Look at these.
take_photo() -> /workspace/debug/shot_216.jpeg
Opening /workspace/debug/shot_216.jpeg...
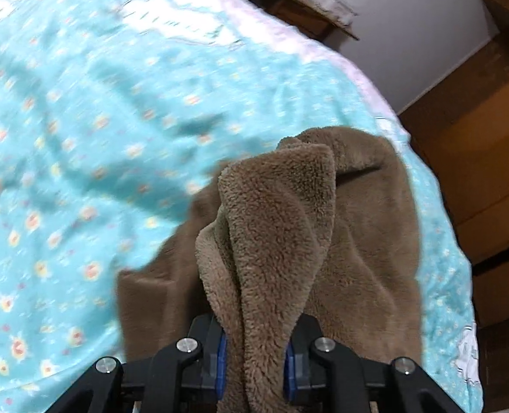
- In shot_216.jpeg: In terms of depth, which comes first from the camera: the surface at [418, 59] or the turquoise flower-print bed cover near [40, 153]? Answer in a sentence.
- Of the surface at [418, 59] and the turquoise flower-print bed cover near [40, 153], the shallower in depth is the turquoise flower-print bed cover near [40, 153].
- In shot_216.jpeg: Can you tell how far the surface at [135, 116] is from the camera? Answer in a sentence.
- The camera sees the surface at [135, 116] at a depth of 8.6 in.
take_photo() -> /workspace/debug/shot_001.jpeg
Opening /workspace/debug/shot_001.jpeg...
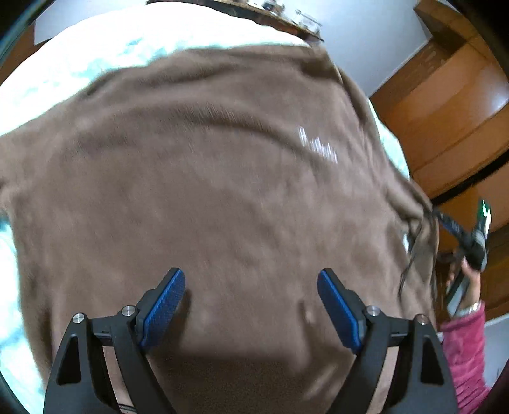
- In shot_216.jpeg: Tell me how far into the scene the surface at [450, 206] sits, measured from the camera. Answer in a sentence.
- The camera's distance to the surface at [450, 206] comes out to 64.5 in.
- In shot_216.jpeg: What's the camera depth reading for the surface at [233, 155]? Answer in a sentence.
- From where the picture was taken, the surface at [233, 155] is about 10.1 in away.
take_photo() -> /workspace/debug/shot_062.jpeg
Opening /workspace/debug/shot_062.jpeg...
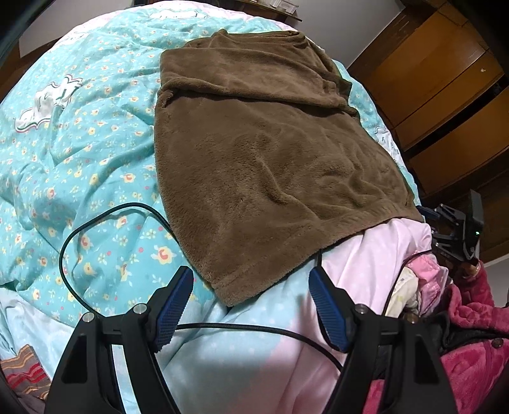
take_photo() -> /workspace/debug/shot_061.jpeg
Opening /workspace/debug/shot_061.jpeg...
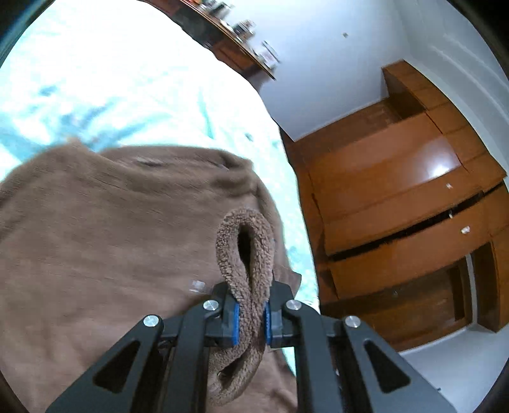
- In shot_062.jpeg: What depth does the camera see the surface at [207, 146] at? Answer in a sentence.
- The surface at [207, 146] sits 8.6 in from the camera.
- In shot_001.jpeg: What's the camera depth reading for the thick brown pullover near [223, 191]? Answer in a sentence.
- Seen from the camera, the thick brown pullover near [223, 191] lies at a depth of 6.6 in.
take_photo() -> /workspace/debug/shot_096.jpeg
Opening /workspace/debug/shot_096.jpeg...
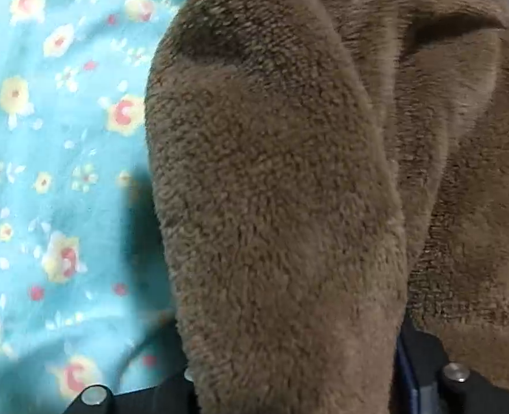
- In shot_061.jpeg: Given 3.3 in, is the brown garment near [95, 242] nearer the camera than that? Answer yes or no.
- no
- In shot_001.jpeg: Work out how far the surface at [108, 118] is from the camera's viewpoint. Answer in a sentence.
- The distance between the lens and the surface at [108, 118] is 6.0 in.
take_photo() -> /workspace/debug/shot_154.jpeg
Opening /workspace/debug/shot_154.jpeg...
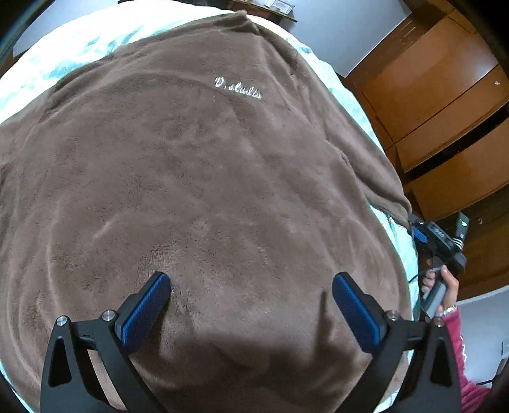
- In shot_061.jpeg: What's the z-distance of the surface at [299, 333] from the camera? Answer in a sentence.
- The surface at [299, 333] has a depth from the camera of 2.5 in.
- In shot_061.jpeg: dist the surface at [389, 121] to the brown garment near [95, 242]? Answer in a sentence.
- Going straight from the surface at [389, 121] to the brown garment near [95, 242] covers 129.9 in.
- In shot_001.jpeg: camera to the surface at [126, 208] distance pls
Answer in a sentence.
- Looking through the camera, the surface at [126, 208] is about 5.4 in away.
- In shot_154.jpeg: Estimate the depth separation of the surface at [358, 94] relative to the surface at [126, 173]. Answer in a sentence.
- The front-to-back separation from the surface at [126, 173] back to the surface at [358, 94] is 62.8 in.
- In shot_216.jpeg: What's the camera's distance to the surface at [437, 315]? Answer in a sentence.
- Seen from the camera, the surface at [437, 315] lies at a depth of 13.8 in.
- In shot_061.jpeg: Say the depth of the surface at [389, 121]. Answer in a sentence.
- The camera's distance to the surface at [389, 121] comes out to 83.1 in.
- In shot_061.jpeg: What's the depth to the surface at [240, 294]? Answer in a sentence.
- In camera coordinates, the surface at [240, 294] has a depth of 3.4 in.
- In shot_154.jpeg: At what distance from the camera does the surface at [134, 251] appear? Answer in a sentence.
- The surface at [134, 251] sits 4.9 in from the camera.
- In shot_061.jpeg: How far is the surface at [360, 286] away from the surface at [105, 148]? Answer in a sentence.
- From the surface at [360, 286] to the surface at [105, 148] it is 71.8 in.
